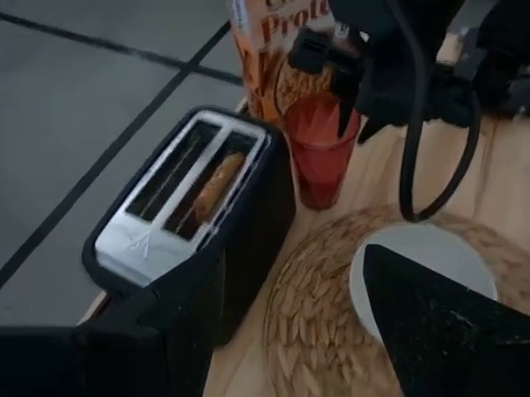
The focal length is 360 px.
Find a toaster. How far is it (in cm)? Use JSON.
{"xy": [202, 208], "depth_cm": 34.1}
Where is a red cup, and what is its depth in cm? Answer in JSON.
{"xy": [322, 149], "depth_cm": 40.7}
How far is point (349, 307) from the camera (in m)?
0.448
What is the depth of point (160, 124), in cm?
186.6
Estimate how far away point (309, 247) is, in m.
0.498
